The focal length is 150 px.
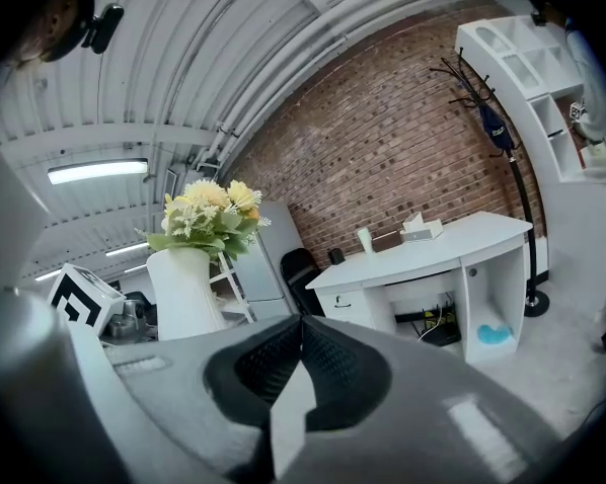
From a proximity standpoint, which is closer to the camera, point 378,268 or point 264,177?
point 378,268

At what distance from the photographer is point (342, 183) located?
1.29m

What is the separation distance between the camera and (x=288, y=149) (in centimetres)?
149.2

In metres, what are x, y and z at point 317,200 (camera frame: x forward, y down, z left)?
(1.464, -0.400, -0.144)

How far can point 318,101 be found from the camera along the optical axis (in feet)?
3.85

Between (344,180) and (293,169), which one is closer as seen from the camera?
(344,180)

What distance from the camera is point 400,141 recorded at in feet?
3.09

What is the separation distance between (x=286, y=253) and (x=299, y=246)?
21.5 cm

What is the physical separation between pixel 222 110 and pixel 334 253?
218.3 cm

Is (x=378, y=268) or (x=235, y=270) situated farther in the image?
(x=235, y=270)

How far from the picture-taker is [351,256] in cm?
132.5

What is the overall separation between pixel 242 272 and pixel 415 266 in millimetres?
1353

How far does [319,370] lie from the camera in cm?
7.9

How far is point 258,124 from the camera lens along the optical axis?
1612mm

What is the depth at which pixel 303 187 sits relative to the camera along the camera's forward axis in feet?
4.96

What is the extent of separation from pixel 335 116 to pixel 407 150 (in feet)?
2.26

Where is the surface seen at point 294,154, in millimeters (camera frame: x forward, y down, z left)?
(1470, -915, 85)

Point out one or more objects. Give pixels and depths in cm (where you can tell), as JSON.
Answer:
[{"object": "table", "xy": [429, 254], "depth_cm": 62.4}, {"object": "vase", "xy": [184, 290]}]
